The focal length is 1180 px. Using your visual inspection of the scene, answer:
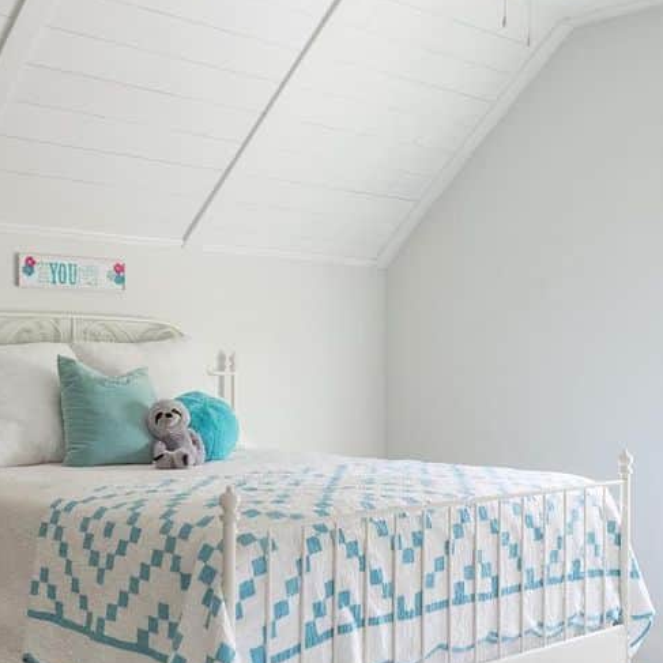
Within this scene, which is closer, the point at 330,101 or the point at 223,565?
the point at 223,565

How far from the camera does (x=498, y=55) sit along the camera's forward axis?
462 cm

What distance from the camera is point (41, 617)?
2.90 metres

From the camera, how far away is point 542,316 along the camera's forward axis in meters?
4.71

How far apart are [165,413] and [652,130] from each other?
2.07m

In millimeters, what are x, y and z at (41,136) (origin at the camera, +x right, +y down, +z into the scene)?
(-922, -625, 3905)

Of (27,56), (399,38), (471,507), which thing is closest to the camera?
(471,507)

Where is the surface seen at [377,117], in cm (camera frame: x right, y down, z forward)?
(18, -83, 461)

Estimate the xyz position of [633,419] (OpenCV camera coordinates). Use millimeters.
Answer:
(1139, 334, 4375)

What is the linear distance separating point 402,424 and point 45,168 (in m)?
2.04

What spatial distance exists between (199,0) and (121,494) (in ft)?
5.38

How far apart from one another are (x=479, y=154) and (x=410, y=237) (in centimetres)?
53

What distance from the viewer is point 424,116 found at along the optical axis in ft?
15.5

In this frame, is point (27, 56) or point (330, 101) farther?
point (330, 101)

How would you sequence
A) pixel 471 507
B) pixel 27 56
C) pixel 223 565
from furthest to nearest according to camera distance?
1. pixel 27 56
2. pixel 471 507
3. pixel 223 565

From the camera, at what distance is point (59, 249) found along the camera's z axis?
4282 mm

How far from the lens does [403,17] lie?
4.22 meters

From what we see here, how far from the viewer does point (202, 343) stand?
15.3ft

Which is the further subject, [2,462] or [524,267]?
[524,267]

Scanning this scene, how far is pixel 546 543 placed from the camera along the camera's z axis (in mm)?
3102

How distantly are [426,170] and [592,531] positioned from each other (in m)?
2.15

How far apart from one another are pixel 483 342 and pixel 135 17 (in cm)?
203

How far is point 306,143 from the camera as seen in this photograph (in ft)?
14.9
